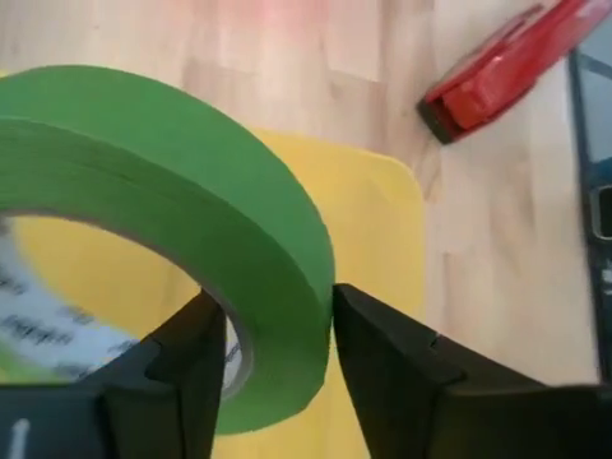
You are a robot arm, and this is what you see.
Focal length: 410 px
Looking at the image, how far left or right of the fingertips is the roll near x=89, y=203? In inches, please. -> 1.6 in to the left
